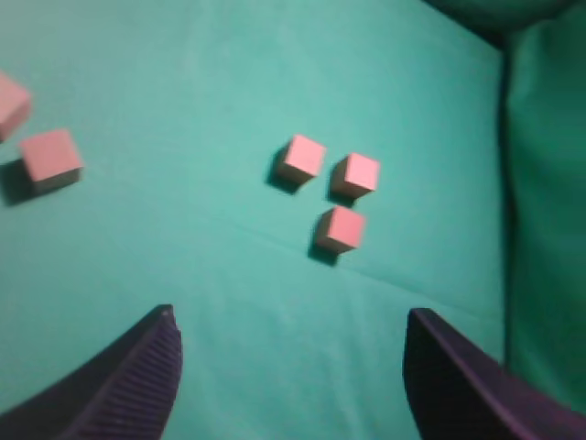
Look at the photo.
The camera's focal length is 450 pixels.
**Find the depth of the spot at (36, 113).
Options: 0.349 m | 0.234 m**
0.349 m

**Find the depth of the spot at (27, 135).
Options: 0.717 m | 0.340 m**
0.340 m

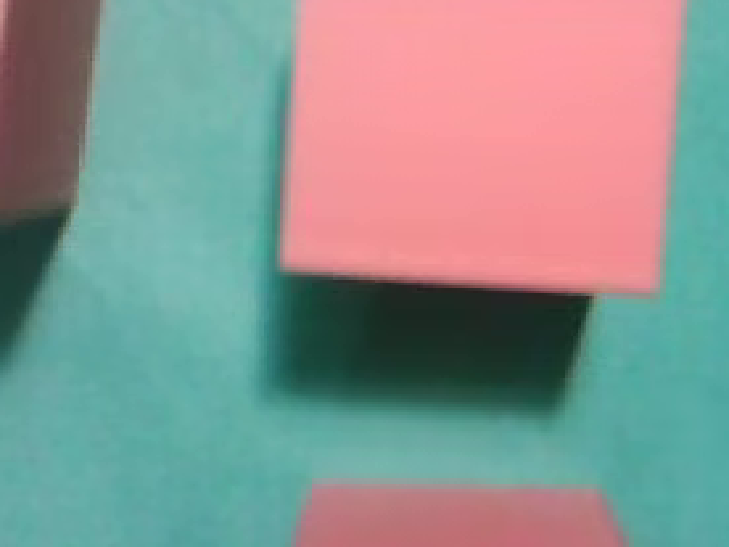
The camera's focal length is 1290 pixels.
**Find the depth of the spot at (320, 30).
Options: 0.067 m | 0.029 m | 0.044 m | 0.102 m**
0.102 m

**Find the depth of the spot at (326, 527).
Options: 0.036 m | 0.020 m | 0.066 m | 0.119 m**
0.119 m

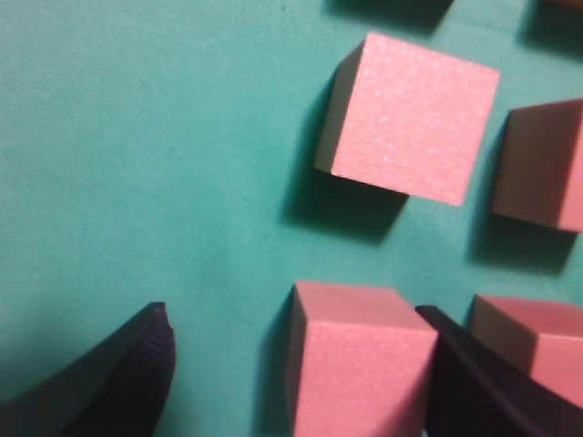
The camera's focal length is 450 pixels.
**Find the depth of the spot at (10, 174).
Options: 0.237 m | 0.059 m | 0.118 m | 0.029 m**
0.118 m

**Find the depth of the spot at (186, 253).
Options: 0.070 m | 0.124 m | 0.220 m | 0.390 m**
0.124 m

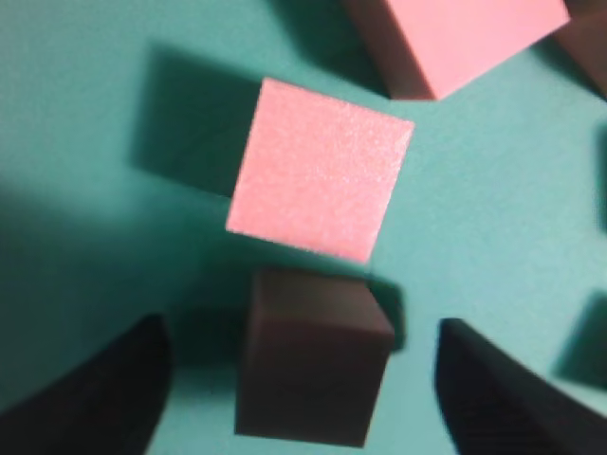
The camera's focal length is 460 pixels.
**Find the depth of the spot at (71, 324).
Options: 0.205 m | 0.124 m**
0.124 m

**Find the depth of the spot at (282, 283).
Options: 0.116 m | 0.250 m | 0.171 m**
0.116 m

